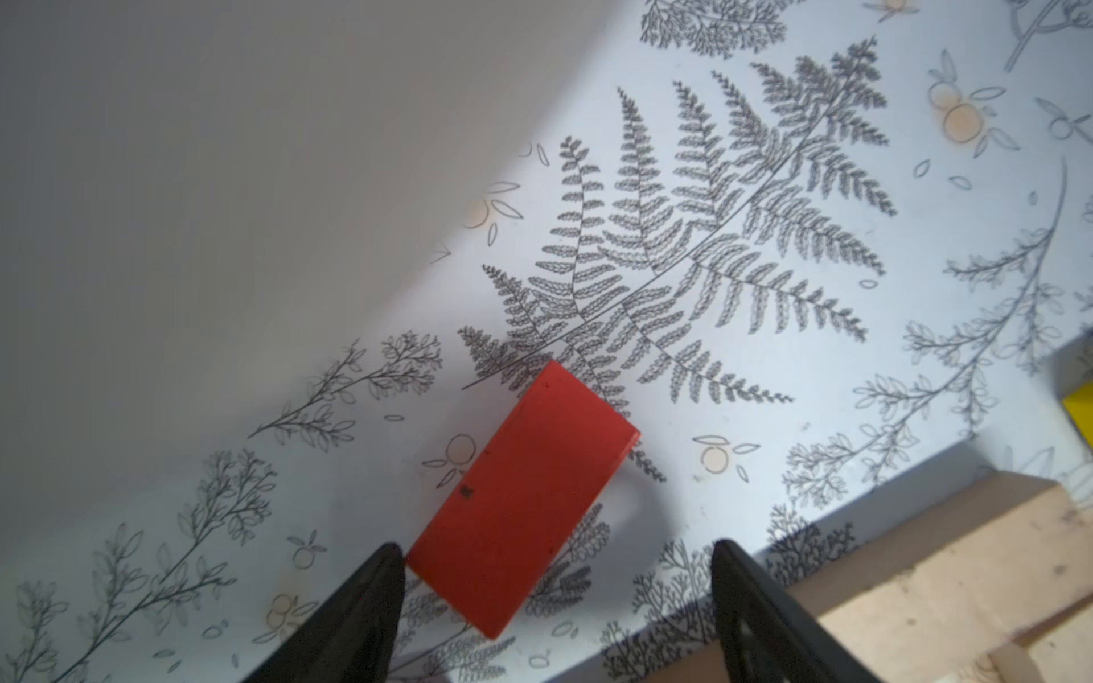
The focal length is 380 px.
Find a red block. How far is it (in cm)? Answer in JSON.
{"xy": [521, 503], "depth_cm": 9.6}
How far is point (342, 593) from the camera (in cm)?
7.5
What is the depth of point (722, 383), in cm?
11.2
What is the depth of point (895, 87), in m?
0.120
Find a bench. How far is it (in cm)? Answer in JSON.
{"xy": [769, 355], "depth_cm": 11.3}
